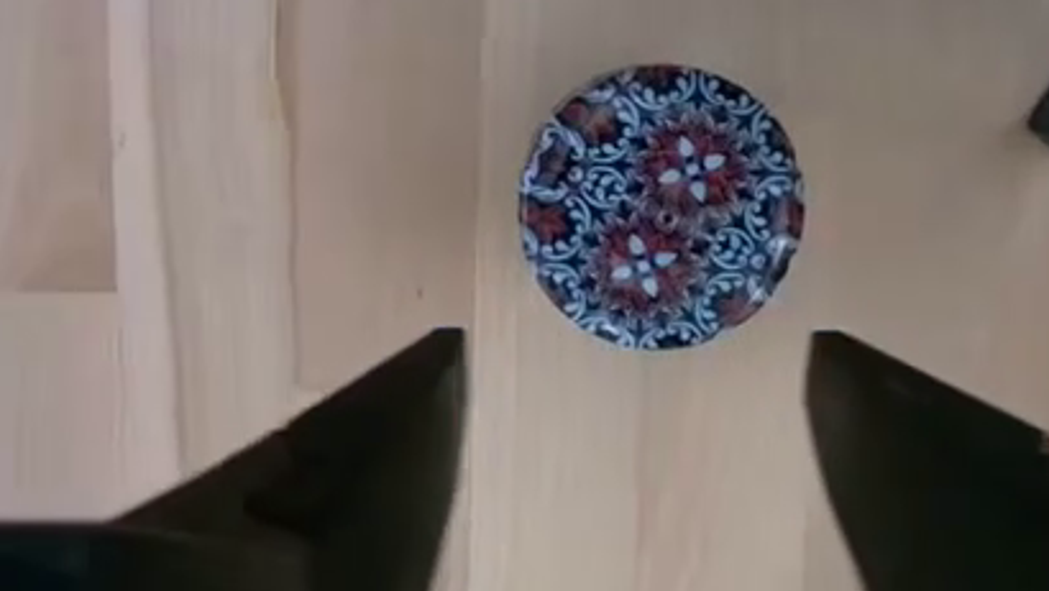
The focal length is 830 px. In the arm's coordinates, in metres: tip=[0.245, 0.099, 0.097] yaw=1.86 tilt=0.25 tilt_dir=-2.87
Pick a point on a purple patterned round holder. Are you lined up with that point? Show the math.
Purple patterned round holder: pixel (663, 211)
Spot straight below the gripper: (605, 278)
Offset right in the picture ≈ 0.013 m
Offset up in the picture ≈ 0.014 m
Picture right, in the arm's axes = (cos(yaw), sin(yaw)) = (cos(1.86), sin(1.86)) = (-0.285, 0.958)
Picture up, in the arm's axes = (-sin(yaw), cos(yaw)) = (-0.958, -0.285)
Move = offset right * picture right + offset up * picture up = 0.013 * (-0.285, 0.958) + 0.014 * (-0.958, -0.285) = (-0.017, 0.008) m
Target = tip + move = (0.245, 0.099) + (-0.017, 0.008) = (0.228, 0.107) m
Distance to move = sqrt((-0.017)^2 + 0.008^2) = 0.019 m
Lined up (within 0.02 m)? 0.019 < 0.02, so yes
